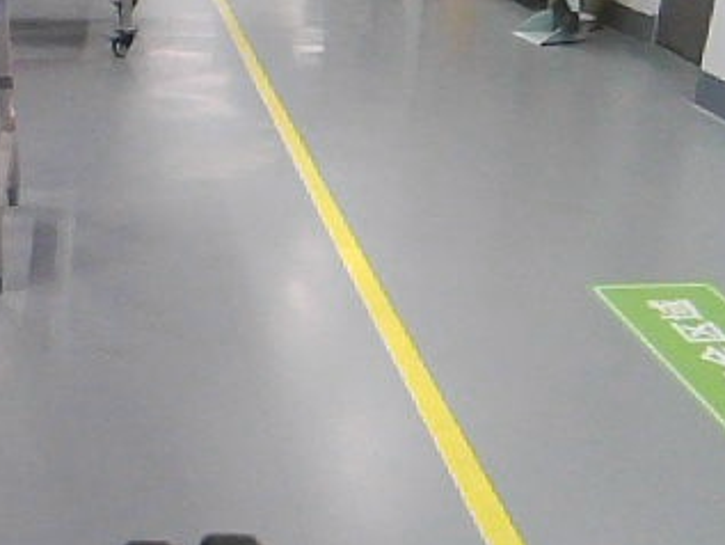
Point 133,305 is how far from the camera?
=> 2.35 m
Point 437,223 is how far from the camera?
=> 2.91 m
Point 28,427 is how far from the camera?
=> 1.88 m
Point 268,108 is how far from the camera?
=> 3.83 m
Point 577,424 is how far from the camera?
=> 2.04 m
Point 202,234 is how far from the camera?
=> 2.74 m
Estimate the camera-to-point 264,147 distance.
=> 3.41 m
